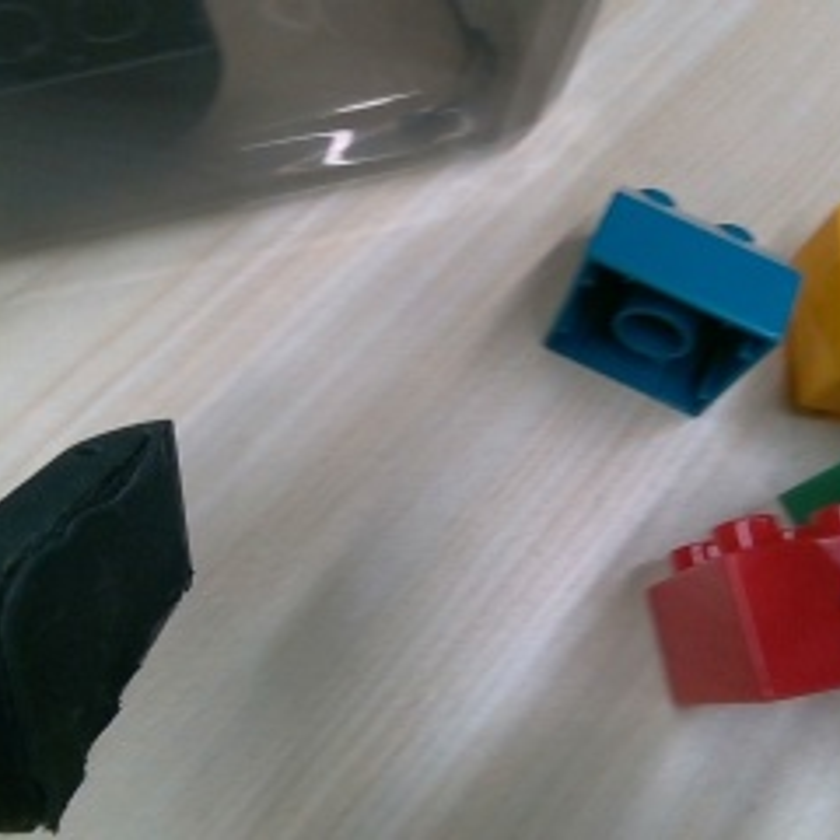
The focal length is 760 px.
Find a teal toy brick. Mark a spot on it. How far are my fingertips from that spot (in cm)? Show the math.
Where the fingertips would meet: at (515, 470), depth ~ 11.4 cm
Teal toy brick: at (677, 313), depth ~ 12.1 cm
Ahead = object depth - fingertip depth = 12.1 - 11.4 = 0.7 cm
Right of the fingertips ~ 2.6 cm
Down from the fingertips ~ -2.4 cm
Total distance = sqrt(ahead**2 + right**2 + down**2) = sqrt(0.7**2 + 2.6**2 + (-2.4)**2) = 3.6 cm
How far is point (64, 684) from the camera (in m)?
0.067
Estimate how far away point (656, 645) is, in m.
0.125
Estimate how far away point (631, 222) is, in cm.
11.7
